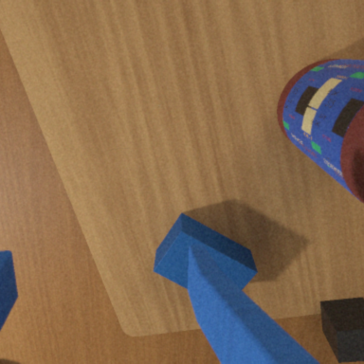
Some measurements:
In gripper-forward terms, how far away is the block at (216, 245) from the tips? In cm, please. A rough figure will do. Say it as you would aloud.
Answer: Eleven centimetres.
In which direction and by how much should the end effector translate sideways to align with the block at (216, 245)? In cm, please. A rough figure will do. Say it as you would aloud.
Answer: Right by seven centimetres.
